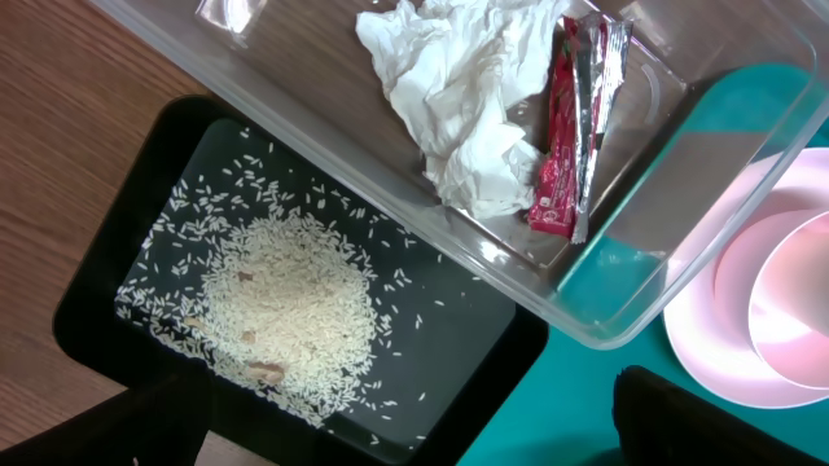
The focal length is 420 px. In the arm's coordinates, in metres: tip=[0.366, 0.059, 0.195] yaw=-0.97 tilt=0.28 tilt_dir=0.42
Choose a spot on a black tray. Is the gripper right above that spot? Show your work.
Black tray: at (153, 171)
Where the gripper would land: (400, 233)
Error right in the image ≈ -0.156 m
Error up in the image ≈ 0.041 m
Image right, in the arm's axes = (cos(yaw), sin(yaw)) = (cos(-0.97), sin(-0.97)) = (0.565, -0.825)
Image up, in the arm's axes = (-sin(yaw), cos(yaw)) = (0.825, 0.565)
Move = error right × image right + error up × image up = -0.156 × (0.565, -0.825) + 0.041 × (0.825, 0.565) = (-0.054, 0.152) m
New position = tip + move = (0.366, 0.059) + (-0.054, 0.152) = (0.312, 0.211) m
Distance to move = √((-0.054)² + 0.152²) = 0.161 m
Lined up (within 0.02 m)? 0.161 ≥ 0.02, so no
